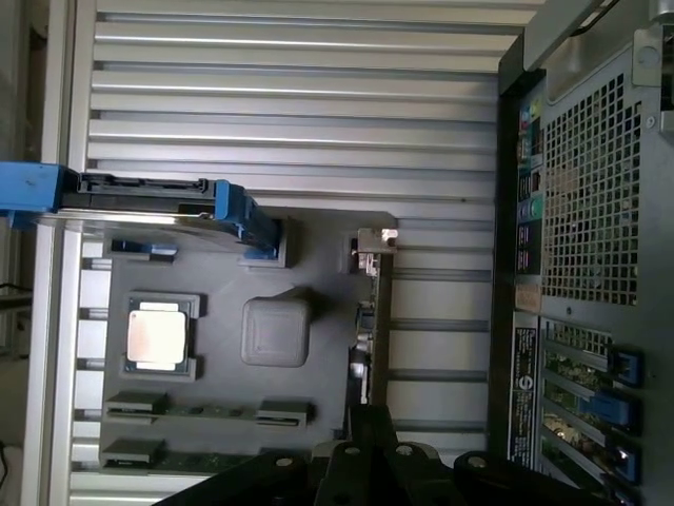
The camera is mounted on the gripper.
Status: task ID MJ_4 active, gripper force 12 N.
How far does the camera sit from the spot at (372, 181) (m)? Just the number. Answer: 0.331
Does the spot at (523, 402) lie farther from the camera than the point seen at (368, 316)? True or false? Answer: True
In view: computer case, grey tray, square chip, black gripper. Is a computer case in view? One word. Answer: Yes
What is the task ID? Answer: MJ_4
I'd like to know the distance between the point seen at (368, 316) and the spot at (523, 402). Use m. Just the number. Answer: 0.147
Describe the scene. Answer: A dark grey tray holding computer parts sits on a ribbed silver metal surface, with a square chip in one of its slots. An open computer case with a perforated metal panel stands on the right. The black gripper is visible at the bottom of the view.
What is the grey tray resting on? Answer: a ribbed silver metal surface
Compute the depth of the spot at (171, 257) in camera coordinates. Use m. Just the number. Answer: 0.318
